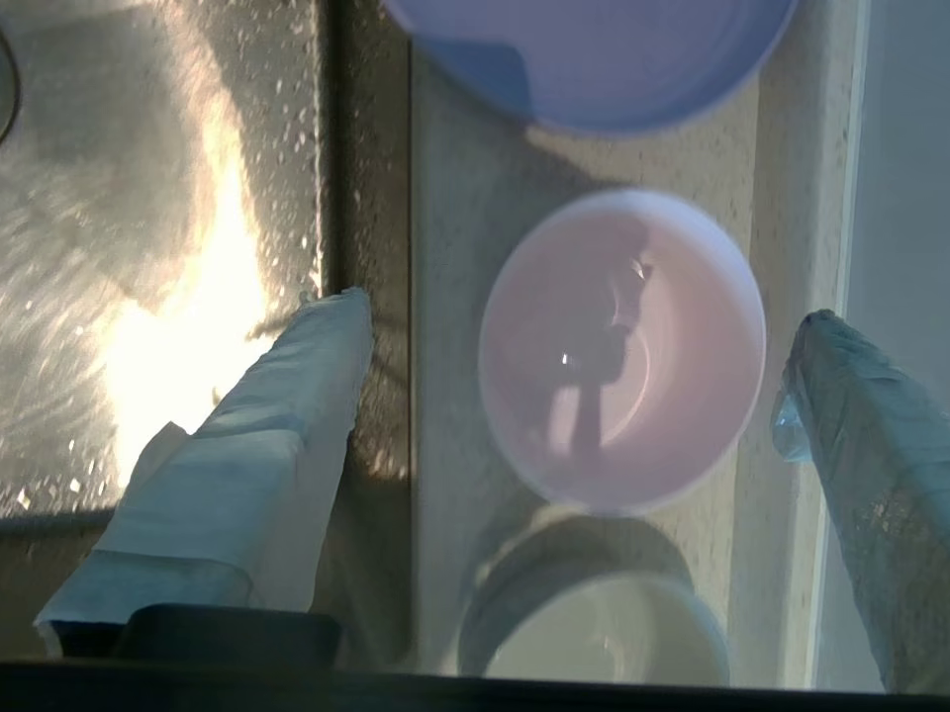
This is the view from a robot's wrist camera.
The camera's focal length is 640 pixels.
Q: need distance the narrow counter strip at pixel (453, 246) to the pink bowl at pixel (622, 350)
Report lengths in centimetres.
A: Approximately 9.1 cm
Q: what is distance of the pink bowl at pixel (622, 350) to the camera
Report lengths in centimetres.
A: Approximately 29.6 cm
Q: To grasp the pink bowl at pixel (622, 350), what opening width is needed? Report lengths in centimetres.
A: Approximately 12.0 cm
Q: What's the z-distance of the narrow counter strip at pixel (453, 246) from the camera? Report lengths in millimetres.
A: Approximately 265 mm
